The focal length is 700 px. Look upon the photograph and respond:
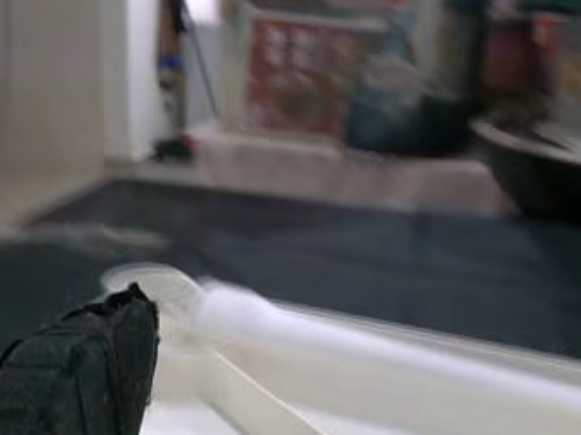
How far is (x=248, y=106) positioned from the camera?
118.0cm

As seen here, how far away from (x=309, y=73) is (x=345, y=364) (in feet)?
2.64

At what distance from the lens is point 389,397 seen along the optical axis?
1.243 feet

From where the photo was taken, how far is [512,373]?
39.8 cm

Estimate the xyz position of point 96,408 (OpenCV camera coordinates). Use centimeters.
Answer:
(-2.2, 2.2, 8.1)

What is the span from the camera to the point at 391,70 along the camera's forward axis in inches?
42.93

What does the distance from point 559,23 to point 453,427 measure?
65.7 centimetres

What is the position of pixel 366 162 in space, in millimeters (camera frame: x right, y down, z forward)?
(124, -88, 1130)

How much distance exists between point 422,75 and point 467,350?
0.75 meters

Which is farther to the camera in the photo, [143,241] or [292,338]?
[143,241]

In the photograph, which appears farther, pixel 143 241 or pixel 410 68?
pixel 410 68

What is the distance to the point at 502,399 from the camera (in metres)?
0.38

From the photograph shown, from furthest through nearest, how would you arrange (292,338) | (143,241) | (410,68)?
(410,68), (143,241), (292,338)

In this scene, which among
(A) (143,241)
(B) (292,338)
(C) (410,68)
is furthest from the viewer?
(C) (410,68)

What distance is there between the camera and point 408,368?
1.288ft

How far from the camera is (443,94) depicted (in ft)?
3.65

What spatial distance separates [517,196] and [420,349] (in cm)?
49.0

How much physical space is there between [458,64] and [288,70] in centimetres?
27.1

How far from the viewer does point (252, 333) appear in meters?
0.42

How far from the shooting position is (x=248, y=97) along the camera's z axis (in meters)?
1.18

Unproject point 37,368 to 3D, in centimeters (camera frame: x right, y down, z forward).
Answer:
(-2.8, 1.7, 7.9)

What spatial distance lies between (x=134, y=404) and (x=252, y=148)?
1.07 m
